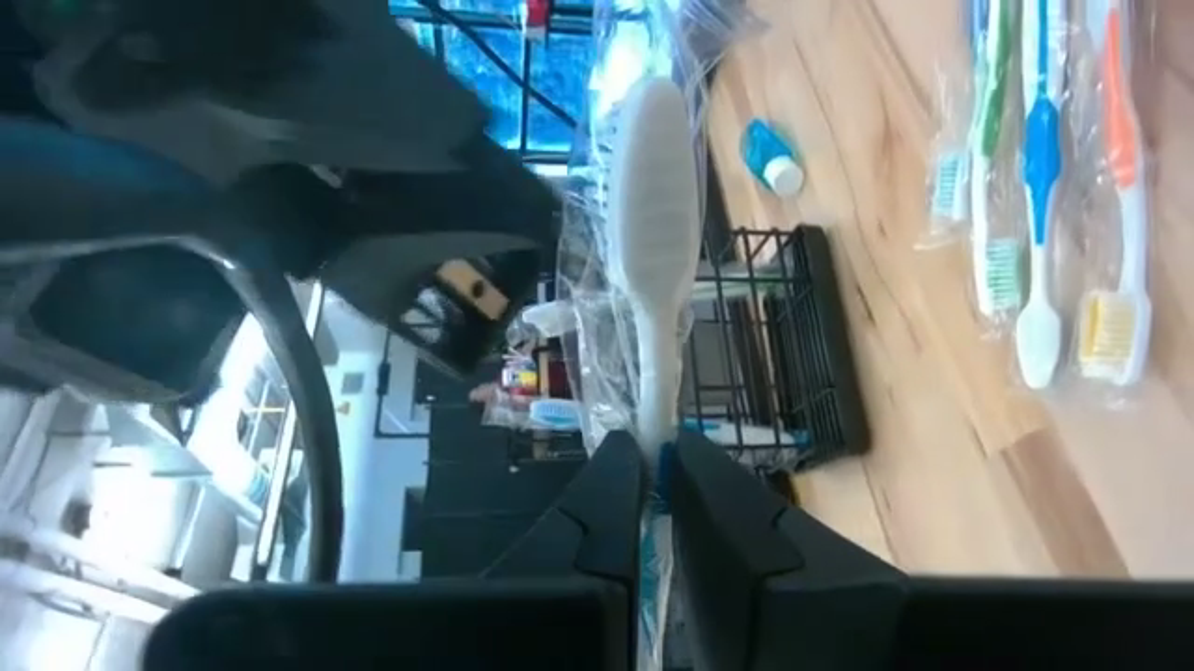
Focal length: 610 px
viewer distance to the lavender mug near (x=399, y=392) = lavender mug not visible
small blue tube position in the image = (x=767, y=161)
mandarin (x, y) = not visible
